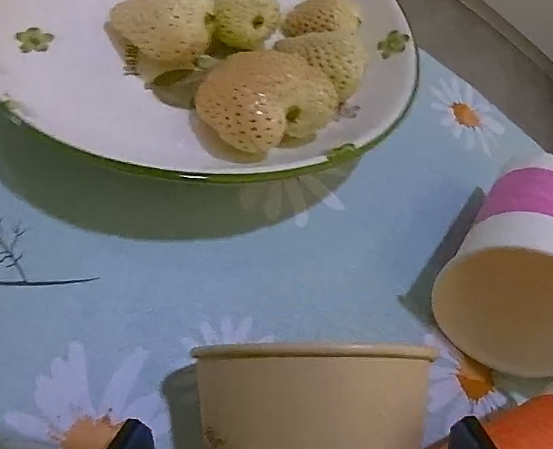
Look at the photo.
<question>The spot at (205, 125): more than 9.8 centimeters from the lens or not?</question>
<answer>Yes.</answer>
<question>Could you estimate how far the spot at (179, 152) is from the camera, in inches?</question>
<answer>6.7 inches.</answer>
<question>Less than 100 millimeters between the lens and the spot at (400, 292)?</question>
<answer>No.</answer>
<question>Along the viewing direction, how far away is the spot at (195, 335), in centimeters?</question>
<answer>15.6 centimeters.</answer>
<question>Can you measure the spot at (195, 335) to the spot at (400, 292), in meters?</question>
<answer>0.090 meters.</answer>
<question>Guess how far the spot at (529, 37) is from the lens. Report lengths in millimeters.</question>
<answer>1208 millimeters.</answer>
